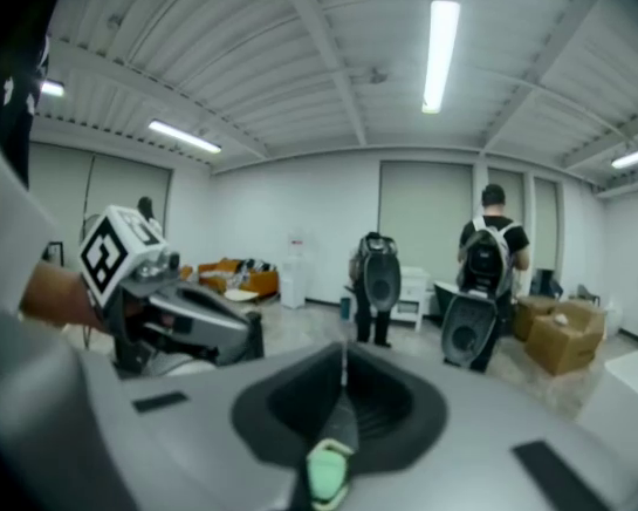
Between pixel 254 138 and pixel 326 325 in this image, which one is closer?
pixel 326 325

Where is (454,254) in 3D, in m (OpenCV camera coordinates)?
(2.183, -0.011, 2.327)

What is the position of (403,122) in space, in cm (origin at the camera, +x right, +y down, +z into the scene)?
(114.8, -193.1, 197.0)

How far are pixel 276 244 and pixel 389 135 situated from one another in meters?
2.75

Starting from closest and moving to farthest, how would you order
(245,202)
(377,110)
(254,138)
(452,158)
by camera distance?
1. (377,110)
2. (452,158)
3. (254,138)
4. (245,202)

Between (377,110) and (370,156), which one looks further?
(370,156)

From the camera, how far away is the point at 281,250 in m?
3.37

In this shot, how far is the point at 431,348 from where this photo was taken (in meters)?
1.60

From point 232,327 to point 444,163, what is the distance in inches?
134.17

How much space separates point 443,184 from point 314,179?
2.25m

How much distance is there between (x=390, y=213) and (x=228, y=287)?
2963mm

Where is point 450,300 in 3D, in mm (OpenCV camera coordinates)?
(1611, 571, 1772)

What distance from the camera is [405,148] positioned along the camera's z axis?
7.946 ft

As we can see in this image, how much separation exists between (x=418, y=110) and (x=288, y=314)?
3449 mm

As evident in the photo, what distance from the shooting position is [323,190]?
3.01m

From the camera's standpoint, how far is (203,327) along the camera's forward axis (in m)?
0.15

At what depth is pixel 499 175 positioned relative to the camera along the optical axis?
185.9 centimetres

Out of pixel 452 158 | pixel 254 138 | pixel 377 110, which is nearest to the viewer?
pixel 377 110

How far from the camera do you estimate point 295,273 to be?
2919 millimetres

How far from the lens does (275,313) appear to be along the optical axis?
8.815 feet

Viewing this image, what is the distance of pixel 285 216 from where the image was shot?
10.860 ft

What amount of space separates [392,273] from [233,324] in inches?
53.83

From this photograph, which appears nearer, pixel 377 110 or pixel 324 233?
pixel 377 110
